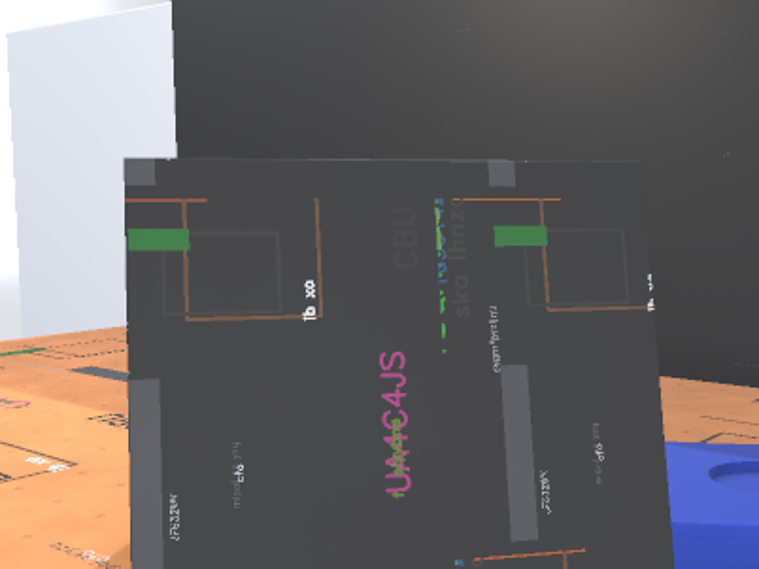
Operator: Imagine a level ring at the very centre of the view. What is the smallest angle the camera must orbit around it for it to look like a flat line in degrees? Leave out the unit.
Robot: 5
